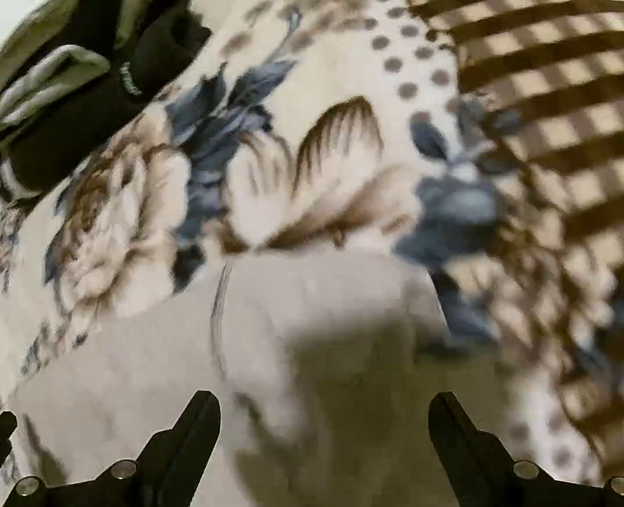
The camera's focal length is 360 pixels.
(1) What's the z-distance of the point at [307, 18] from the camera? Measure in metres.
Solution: I'd estimate 0.192 m.
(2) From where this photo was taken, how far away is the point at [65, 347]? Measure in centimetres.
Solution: 25.2 cm, roughly.
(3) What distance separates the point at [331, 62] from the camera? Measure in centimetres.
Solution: Looks like 17.9 cm.
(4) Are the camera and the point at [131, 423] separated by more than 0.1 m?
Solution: yes
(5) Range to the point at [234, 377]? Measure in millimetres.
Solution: I'd say 175 mm.
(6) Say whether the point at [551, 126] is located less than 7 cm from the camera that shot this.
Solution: no
